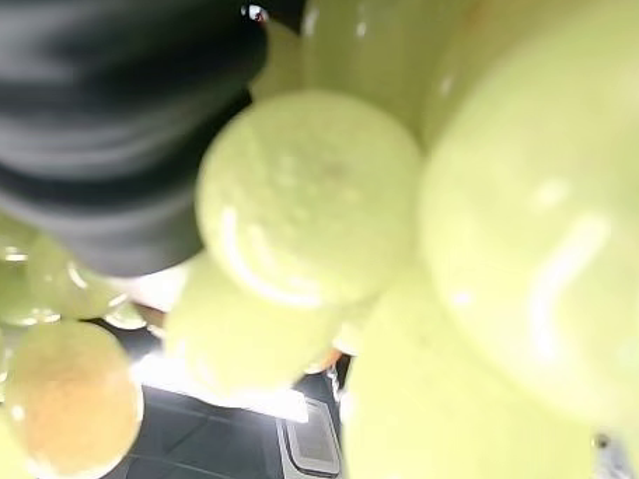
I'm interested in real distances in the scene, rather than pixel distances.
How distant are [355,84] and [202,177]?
29 millimetres

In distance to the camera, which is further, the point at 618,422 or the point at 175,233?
the point at 175,233

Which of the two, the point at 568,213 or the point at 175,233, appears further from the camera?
the point at 175,233

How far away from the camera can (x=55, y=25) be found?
0.048 metres

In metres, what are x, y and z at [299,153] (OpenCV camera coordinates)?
(-0.003, -0.011, 0.057)

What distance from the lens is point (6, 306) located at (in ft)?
0.330

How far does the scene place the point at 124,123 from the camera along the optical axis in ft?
0.187

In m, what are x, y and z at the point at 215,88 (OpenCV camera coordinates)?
(-0.014, -0.021, 0.061)

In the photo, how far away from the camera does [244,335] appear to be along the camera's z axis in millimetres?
72

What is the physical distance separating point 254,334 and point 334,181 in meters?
0.031

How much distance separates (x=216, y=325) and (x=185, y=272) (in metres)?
0.011

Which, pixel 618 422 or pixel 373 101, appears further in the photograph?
pixel 373 101

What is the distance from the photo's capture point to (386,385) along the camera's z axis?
0.058 meters

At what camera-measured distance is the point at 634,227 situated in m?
0.039

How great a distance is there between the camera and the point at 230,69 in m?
0.061

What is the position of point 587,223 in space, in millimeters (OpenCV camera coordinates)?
(25, -1, 41)

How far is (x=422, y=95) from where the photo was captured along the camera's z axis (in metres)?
0.071

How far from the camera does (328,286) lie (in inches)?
2.32

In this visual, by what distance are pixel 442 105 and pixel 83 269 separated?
7.4 cm

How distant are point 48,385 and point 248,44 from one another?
0.314 feet
